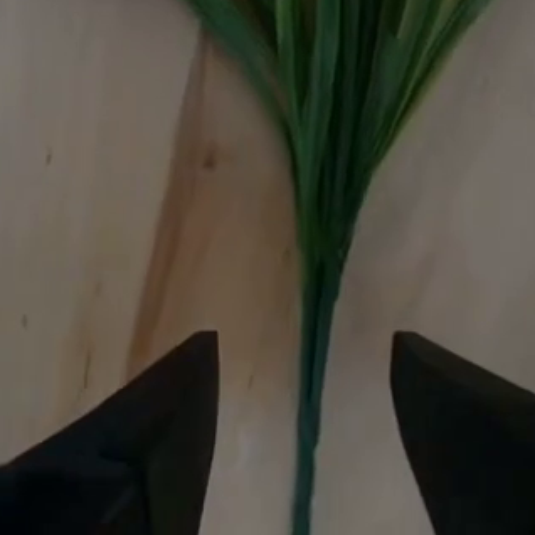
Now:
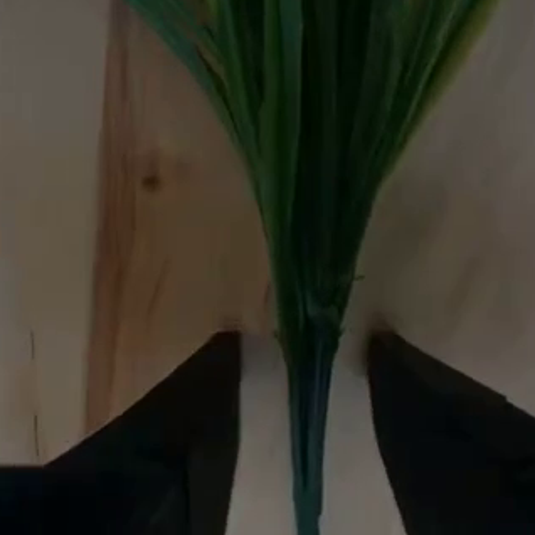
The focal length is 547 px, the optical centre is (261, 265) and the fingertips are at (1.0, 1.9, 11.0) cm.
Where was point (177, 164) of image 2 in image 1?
[227, 154]
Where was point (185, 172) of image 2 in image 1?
[232, 161]
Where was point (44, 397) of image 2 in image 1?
[99, 338]
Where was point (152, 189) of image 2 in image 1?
[209, 168]
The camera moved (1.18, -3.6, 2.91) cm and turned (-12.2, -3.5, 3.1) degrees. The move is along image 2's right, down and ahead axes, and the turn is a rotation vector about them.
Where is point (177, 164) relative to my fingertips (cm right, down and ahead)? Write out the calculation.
Match in image 1: (227, 154)
Lens distortion: small
With the camera's turn undone = (227, 154) rotated by (12.2, 3.5, -3.1) degrees = (250, 27)
Disparity in y = 27 - 164 = -137 px
Pixels from centre = 27 - 265 = -238 px
Depth = (focal length * move down - pixels from centre * move ahead) / disparity = (547 * (-3.6) - (-238) * 2.91) / (-137) = (-1969.2 - (-692.58)) / (-137) = -1276.62 / (-137) = 9.3 cm
Right of the camera = (x - centre x) * depth / focal length = (177 - 261) * 9.3 / 547 = -1.4 cm
Down from the camera = (y - centre y) * depth / focal length = (164 - 265) * 9.3 / 547 = -1.7 cm
From the fingertips = (right, down, depth) - fingertips = (-1.4, -1.7, 9.3) - (1.0, 1.9, 11.0) = (-2.4, -3.6, -1.7) cm
Would the fingertips close on that exact spot? no
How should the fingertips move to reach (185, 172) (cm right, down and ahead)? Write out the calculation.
Match in image 1: (232, 161)
Lens distortion: small
With the camera's turn undone = (232, 161) rotated by (12.2, 3.5, -3.1) degrees = (255, 35)
Disparity in y = 35 - 172 = -137 px
Pixels from centre = 35 - 265 = -230 px
Depth = (focal length * move down - pixels from centre * move ahead) / disparity = (547 * (-3.6) - (-230) * 2.91) / (-137) = (-1969.2 - (-669.3)) / (-137) = -1299.9 / (-137) = 9.5 cm
Right of the camera = (x - centre x) * depth / focal length = (185 - 261) * 9.5 / 547 = -1.3 cm
Down from the camera = (y - centre y) * depth / focal length = (172 - 265) * 9.5 / 547 = -1.6 cm
From the fingertips = (right, down, depth) - fingertips = (-1.3, -1.6, 9.5) - (1.0, 1.9, 11.0) = (-2.3, -3.5, -1.5) cm
Would the fingertips close on that exact spot? no
